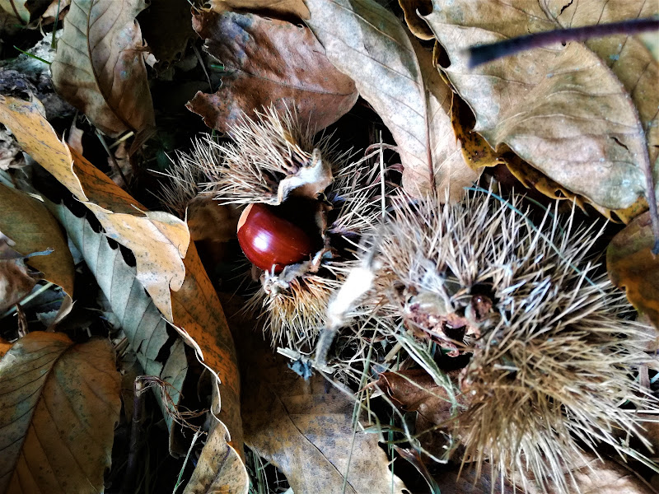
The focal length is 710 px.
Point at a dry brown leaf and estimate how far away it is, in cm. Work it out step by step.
Pixel: (269, 72)
Opposite edges: (193, 25), (353, 101)
Size in pixels = √((353 − 193)² + (101 − 25)²) = 177 px
Real size ≈ 5.7 cm
Depth = focal length × real size / size in pixels = 710 × 5.7 / 177 = 22.9 cm
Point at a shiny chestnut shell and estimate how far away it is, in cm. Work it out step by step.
Pixel: (272, 239)
Opposite edges: (240, 219), (307, 258)
Size in pixels = √((307 − 240)² + (258 − 219)²) = 78 px
Real size ≈ 2.4 cm
Depth = focal length × real size / size in pixels = 710 × 2.4 / 78 = 21.8 cm
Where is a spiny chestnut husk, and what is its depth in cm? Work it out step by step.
Pixel: (292, 215)
Opposite edges: (265, 111), (311, 347)
Size in pixels = √((311 − 265)² + (347 − 111)²) = 240 px
Real size ≈ 7.5 cm
Depth = focal length × real size / size in pixels = 710 × 7.5 / 240 = 22.2 cm
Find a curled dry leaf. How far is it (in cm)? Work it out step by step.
Pixel: (132, 309)
Opposite edges: (60, 205), (179, 452)
Size in pixels = √((179 − 60)² + (452 − 205)²) = 274 px
Real size ≈ 9.3 cm
Depth = focal length × real size / size in pixels = 710 × 9.3 / 274 = 24.1 cm
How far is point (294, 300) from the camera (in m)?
0.225
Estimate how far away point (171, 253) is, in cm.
21.3
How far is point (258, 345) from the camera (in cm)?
24.3
